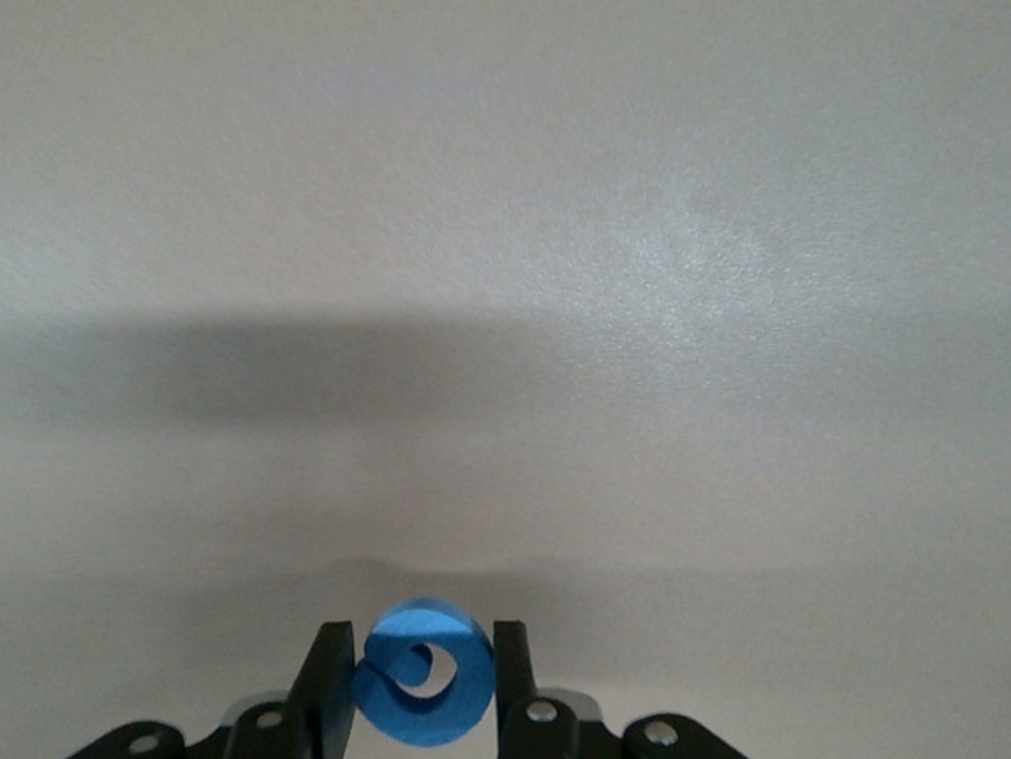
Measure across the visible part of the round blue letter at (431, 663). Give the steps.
Real size ≈ 3.1 cm
Opposite edges: (394, 739), (459, 610)
Size in pixels = √((459 - 394)² + (739 - 610)²) = 144 px
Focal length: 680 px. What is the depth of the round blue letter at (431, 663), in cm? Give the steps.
Depth = focal length · real size / size in pixels = 680 · 3.1 / 144 = 14.6 cm
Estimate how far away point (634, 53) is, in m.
0.170
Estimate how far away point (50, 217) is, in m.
0.176
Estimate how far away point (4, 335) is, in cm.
18.0
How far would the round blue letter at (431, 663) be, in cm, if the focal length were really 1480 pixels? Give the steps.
Depth = focal length · real size / size in pixels = 1480 · 3.1 / 144 = 31.9 cm
